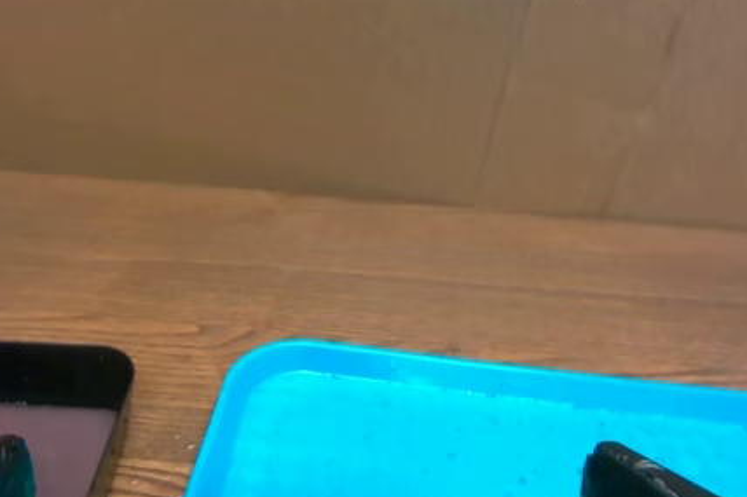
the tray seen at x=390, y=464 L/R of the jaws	right
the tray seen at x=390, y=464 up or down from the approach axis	down
